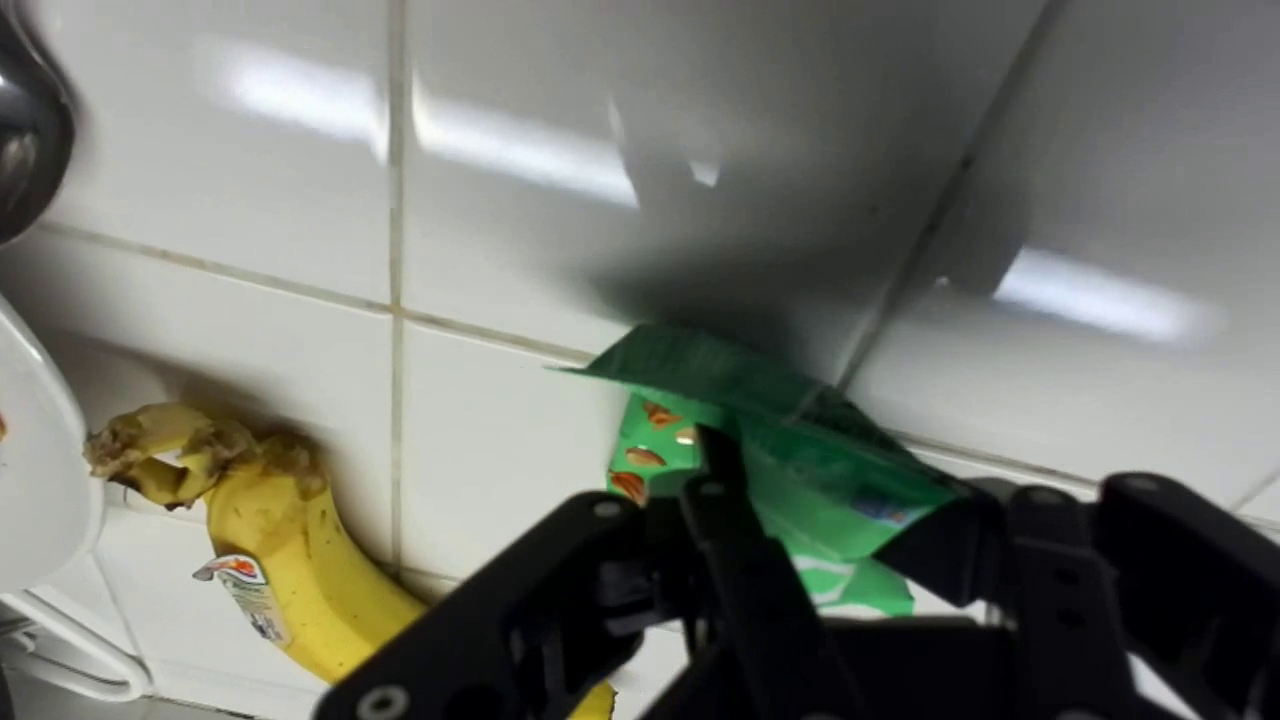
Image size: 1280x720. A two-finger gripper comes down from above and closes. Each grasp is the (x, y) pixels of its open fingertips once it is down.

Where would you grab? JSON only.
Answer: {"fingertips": [[201, 532], [417, 504]]}

